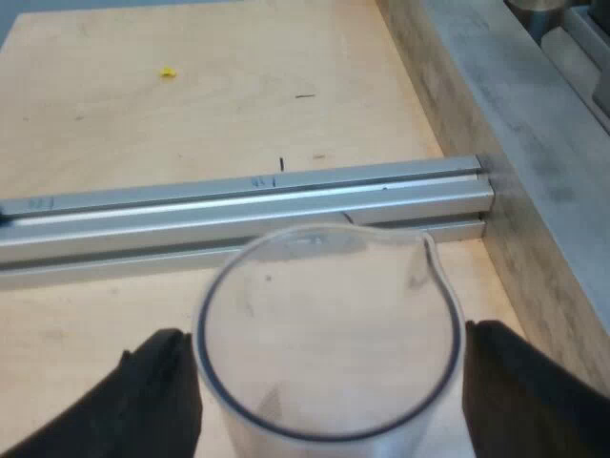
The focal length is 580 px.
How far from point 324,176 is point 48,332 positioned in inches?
5.39

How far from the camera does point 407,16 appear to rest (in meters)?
0.37

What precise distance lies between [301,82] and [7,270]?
0.21 metres

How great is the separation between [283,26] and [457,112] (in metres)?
0.19

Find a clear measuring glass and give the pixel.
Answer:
(329, 334)

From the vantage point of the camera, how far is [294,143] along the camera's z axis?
1.091 ft

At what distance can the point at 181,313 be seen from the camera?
249 millimetres

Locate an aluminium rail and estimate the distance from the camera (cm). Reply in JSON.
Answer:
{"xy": [248, 205], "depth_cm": 25.8}

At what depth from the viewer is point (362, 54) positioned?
0.40 meters

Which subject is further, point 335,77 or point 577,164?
point 335,77

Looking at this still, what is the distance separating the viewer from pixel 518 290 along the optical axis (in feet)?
0.81

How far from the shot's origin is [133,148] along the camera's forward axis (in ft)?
1.08

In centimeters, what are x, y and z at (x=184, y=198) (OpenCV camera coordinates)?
(-5.7, -2.0, 25.8)

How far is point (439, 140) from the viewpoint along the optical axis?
33.0 cm

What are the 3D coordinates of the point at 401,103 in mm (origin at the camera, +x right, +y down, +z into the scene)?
(55, -87, 360)

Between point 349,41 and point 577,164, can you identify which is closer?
point 577,164

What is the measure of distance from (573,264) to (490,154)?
0.08 meters

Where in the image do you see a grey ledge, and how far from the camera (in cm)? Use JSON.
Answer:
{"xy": [534, 143], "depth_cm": 25.2}

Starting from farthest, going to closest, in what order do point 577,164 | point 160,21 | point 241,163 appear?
point 160,21, point 241,163, point 577,164

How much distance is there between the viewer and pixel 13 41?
41.3 centimetres
